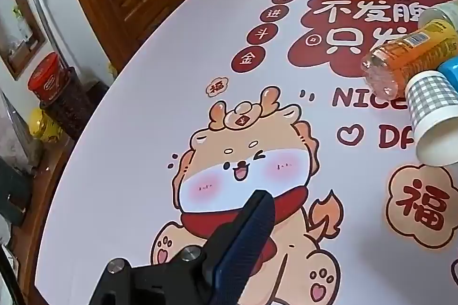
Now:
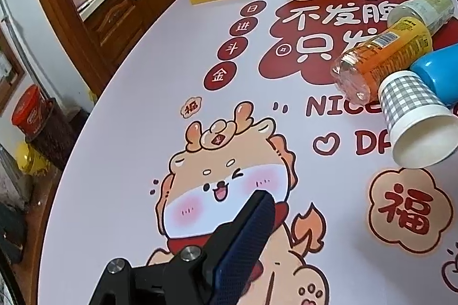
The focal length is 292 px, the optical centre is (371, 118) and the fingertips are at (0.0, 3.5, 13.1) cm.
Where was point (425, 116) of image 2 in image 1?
[450, 116]
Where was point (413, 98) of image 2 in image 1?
[440, 97]
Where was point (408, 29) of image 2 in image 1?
[439, 31]
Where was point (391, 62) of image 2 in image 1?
[421, 62]
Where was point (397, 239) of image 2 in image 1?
[412, 232]
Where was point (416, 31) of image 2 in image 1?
[446, 34]
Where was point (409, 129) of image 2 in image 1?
[433, 126]
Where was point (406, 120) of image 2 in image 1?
[431, 118]
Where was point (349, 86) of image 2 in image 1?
[378, 81]
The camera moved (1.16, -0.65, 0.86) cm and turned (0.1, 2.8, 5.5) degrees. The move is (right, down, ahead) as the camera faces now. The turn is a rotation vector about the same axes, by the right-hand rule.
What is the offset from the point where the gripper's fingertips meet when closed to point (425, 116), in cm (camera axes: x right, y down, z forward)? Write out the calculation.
In image 1: (450, 116)
Lens distortion: small
Without the rotation = (450, 116) rotated by (-0.1, -2.8, -5.5) degrees = (434, 110)
Shift in x = 434 - 425 = 9 px, too small to triangulate
Depth by eye ~ 24.8 cm
Right of the camera = (x - centre x) * depth / focal length = (425 - 371) * 24.8 / 292 = 4.6 cm
Down from the camera = (y - centre y) * depth / focal length = (116 - 118) * 24.8 / 292 = -0.2 cm
From the fingertips = (right, down, depth) - fingertips = (4.6, -0.2, 24.8) - (0.0, 3.5, 13.1) = (4.6, -3.7, 11.7) cm
Would the fingertips close on that exact spot? no
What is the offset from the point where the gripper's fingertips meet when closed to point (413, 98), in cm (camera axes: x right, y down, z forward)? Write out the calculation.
In image 1: (440, 97)
Lens distortion: too large to triangulate
Depth by eye ~ 26.8 cm
Right of the camera = (x - centre x) * depth / focal length = (413 - 371) * 26.8 / 292 = 3.9 cm
Down from the camera = (y - centre y) * depth / focal length = (98 - 118) * 26.8 / 292 = -1.8 cm
From the fingertips = (right, down, depth) - fingertips = (3.9, -1.8, 26.8) - (0.0, 3.5, 13.1) = (3.9, -5.3, 13.7) cm
Would the fingertips close on that exact spot? no
